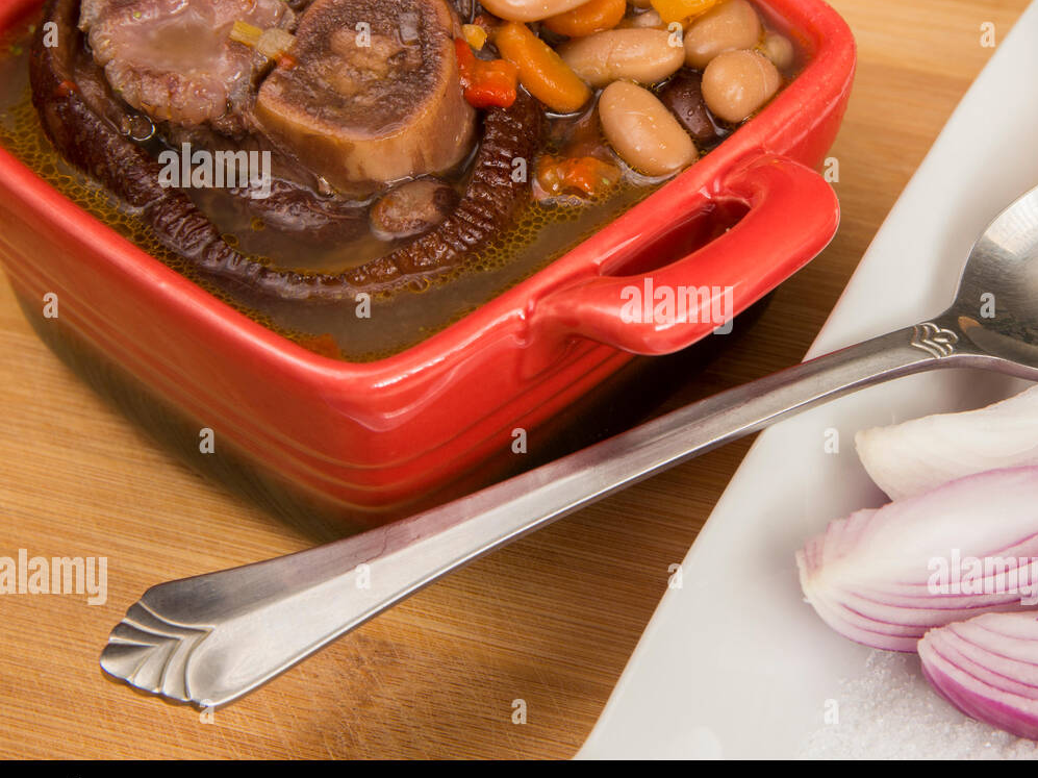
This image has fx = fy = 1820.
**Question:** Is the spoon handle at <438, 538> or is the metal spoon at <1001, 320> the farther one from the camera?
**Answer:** metal spoon

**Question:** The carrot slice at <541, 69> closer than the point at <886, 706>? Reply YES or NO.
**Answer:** NO

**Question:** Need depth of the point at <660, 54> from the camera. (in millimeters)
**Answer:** 290

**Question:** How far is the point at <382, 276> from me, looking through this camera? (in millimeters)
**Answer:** 265

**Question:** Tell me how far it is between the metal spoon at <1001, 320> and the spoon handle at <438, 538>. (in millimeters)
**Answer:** 98

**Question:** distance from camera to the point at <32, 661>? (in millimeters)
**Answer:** 264

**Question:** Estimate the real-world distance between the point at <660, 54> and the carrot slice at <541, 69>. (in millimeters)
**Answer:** 19

